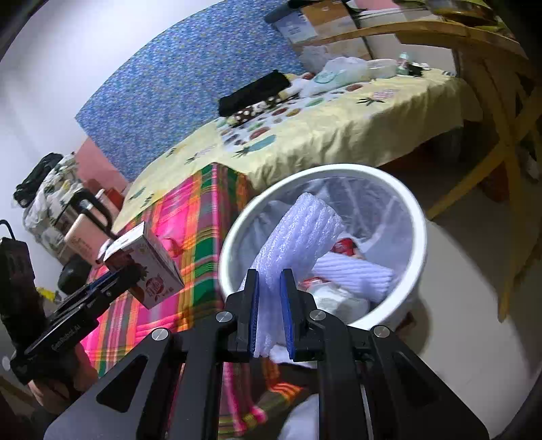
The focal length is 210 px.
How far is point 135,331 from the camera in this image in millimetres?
253

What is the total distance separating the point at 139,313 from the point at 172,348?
0.291 metres

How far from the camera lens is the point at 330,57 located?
0.806 m

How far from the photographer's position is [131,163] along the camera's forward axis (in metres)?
1.359

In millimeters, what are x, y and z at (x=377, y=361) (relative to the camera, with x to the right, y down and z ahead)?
(38, 46, 52)

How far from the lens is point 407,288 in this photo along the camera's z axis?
5.28 inches

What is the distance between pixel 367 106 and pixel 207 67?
43.46 inches

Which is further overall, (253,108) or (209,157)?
(253,108)

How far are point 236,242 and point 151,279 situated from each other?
0.432 feet

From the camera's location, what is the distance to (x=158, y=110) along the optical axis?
1173mm

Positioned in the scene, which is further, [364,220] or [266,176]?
[266,176]

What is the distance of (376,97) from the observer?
558mm

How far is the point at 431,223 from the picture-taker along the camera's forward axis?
0.625 meters

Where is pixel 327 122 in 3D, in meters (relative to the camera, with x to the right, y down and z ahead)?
(0.198, -0.327, 0.582)

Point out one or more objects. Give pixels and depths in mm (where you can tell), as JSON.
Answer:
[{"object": "white ribbed foam net sleeve", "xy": [298, 237]}, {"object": "round white bin", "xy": [417, 237], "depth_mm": 155}]

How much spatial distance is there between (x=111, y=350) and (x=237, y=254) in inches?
11.75

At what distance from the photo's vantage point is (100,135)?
3.726 ft

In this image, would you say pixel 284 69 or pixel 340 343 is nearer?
pixel 340 343
